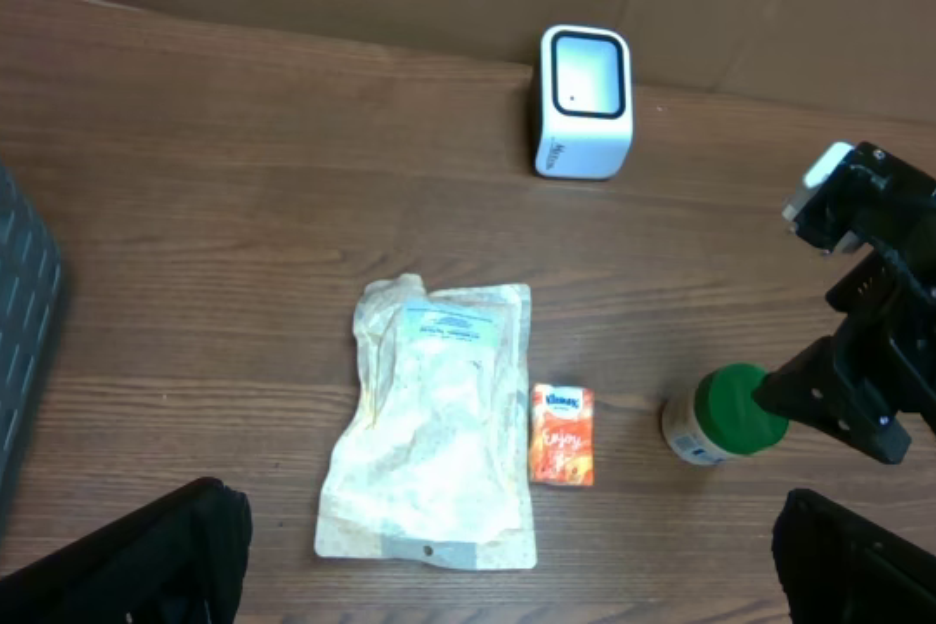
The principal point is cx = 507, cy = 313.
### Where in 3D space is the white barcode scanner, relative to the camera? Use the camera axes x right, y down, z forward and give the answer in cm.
[7.2, -22.9, 52.8]

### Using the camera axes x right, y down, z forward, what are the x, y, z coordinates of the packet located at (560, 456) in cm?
[4.1, 10.9, 43.1]

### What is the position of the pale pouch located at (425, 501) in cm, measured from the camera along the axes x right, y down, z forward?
[-5.8, 13.5, 40.3]

